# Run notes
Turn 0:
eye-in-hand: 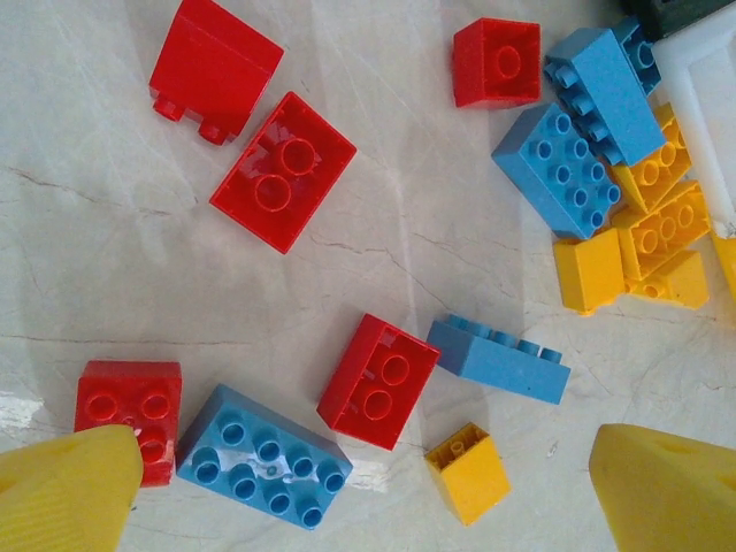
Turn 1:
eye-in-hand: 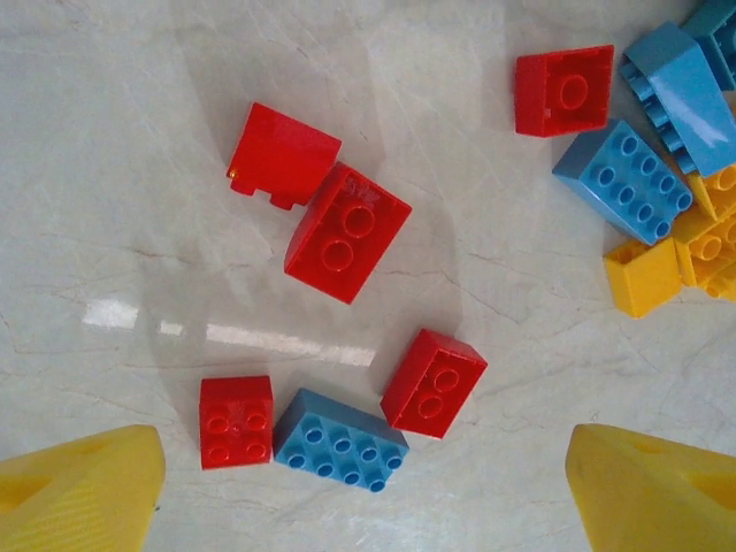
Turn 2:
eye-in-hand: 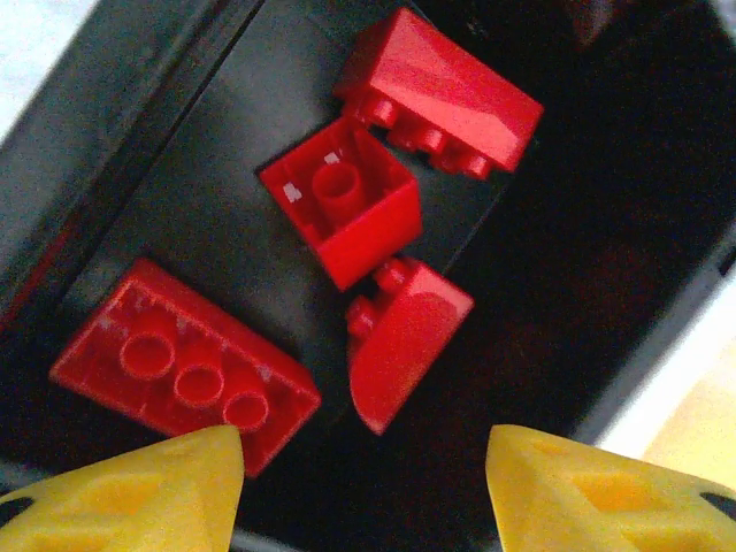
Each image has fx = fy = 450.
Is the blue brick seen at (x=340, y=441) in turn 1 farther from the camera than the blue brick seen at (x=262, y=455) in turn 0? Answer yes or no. yes
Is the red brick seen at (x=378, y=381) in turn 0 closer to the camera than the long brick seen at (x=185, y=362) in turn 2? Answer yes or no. no
